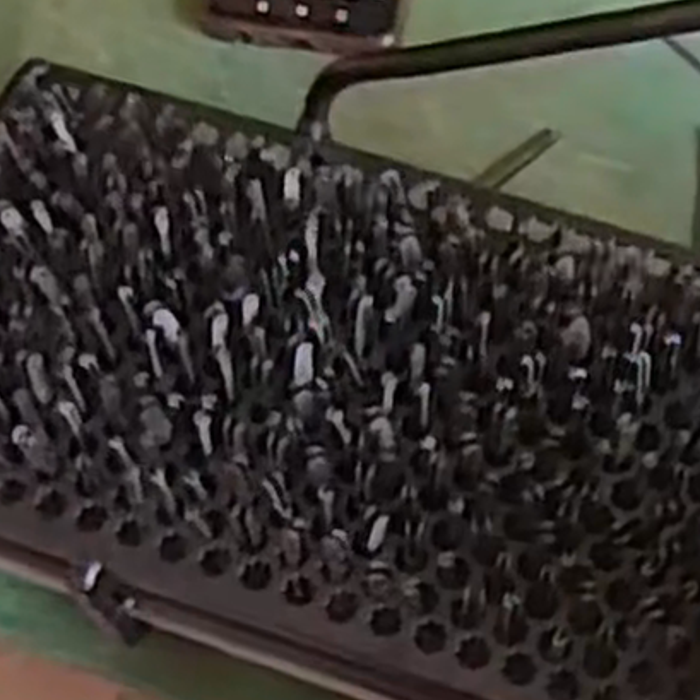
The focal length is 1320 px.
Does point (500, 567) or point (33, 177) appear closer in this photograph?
point (500, 567)

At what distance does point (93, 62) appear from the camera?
1.645 ft

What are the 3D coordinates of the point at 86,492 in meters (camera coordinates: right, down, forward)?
(-0.069, 0.037, 0.350)

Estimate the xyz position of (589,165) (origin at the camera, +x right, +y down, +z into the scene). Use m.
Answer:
(0.085, -0.066, 0.469)

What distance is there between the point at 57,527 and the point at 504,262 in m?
0.14

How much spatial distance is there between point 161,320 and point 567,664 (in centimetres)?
14.0

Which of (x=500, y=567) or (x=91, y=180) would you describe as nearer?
(x=500, y=567)

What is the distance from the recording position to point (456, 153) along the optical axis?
0.47 meters

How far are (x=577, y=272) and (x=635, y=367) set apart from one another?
0.03 m

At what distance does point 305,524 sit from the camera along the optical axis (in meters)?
0.34

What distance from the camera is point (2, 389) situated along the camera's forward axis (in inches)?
13.98

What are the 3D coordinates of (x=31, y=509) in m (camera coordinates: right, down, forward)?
(-0.083, 0.042, 0.351)

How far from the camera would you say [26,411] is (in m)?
0.36

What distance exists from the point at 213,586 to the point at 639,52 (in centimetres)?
26.5

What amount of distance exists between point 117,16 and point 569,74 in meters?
0.17

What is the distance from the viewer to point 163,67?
50.0 cm

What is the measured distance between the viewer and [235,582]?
0.34 metres

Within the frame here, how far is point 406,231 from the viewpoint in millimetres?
364

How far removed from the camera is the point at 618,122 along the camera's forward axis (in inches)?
18.77

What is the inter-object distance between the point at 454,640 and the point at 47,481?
4.56 inches
